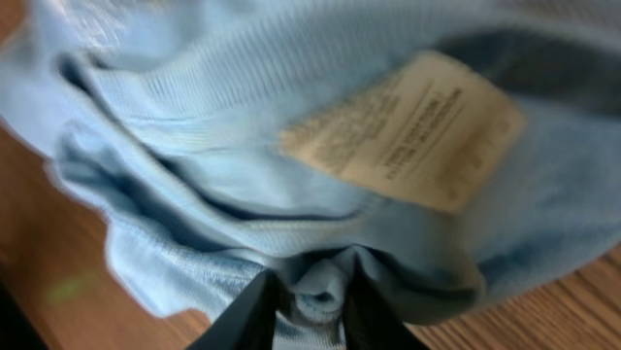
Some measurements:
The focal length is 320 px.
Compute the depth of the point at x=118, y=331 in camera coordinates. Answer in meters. Roughly 0.228 meters.
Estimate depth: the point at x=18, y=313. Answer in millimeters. Looks like 270 millimeters.
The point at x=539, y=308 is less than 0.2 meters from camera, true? Yes.
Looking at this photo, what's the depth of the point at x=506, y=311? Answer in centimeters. The camera is 12.0 centimeters from the point at x=506, y=311.
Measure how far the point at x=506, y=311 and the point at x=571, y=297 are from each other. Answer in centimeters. My estimate is 2.1 centimeters.
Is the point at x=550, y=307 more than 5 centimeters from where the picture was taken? Yes.
